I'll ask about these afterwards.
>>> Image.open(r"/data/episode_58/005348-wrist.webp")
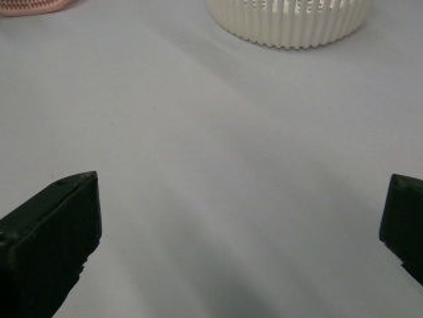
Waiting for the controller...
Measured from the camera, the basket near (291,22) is 207 millimetres away.
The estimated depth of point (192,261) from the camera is 145 millimetres.
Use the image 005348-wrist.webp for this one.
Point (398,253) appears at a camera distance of 81 millimetres.
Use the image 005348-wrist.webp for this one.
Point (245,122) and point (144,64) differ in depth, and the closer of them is point (245,122).
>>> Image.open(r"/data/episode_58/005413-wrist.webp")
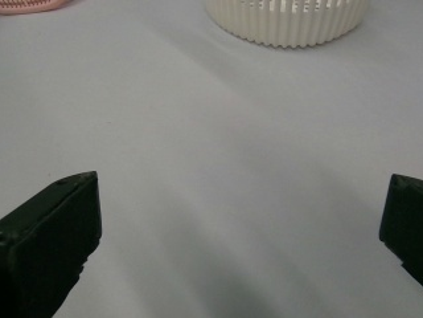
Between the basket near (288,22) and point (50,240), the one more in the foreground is point (50,240).
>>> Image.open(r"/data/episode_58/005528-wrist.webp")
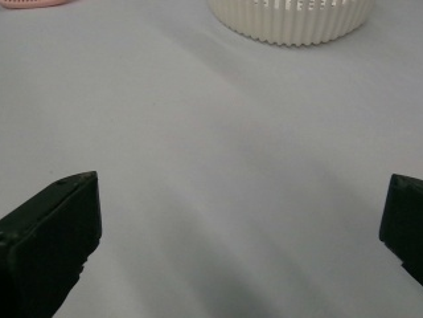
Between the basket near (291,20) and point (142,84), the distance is 121 millimetres.
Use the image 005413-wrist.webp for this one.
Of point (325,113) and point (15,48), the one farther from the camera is point (15,48).
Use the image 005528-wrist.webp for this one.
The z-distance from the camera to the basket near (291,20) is 207 millimetres.
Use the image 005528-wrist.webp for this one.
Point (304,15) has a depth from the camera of 202 millimetres.
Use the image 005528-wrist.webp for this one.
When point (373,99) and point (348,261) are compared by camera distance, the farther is point (373,99).
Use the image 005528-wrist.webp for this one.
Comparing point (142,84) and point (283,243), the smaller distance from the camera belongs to point (283,243).
